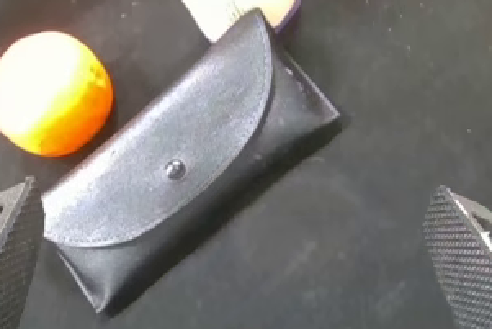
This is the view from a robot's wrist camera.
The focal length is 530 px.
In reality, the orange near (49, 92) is 7.5 cm wide.
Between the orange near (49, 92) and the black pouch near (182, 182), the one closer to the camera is the black pouch.
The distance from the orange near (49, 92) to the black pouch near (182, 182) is 10.4 cm.
